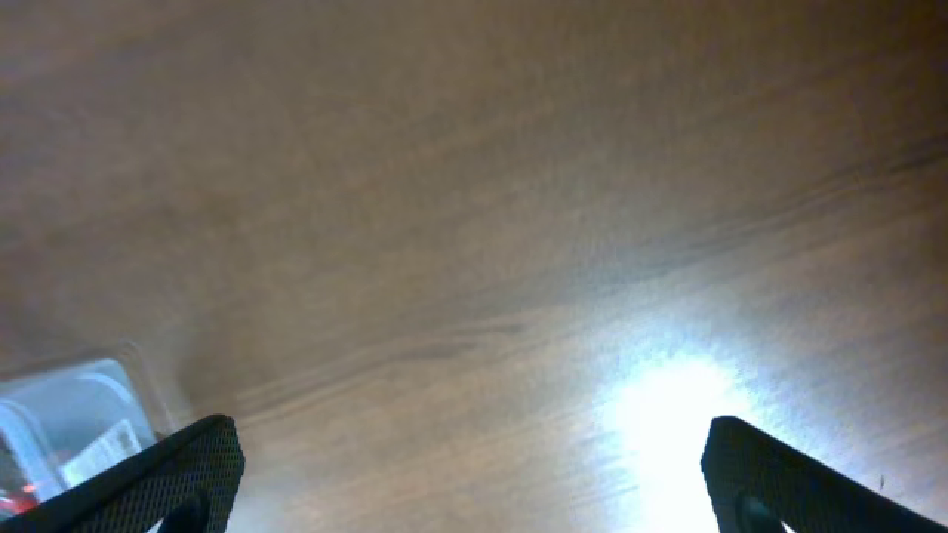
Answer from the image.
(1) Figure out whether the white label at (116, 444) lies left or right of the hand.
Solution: left
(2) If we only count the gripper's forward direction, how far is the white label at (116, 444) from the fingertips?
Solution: 18.1 cm
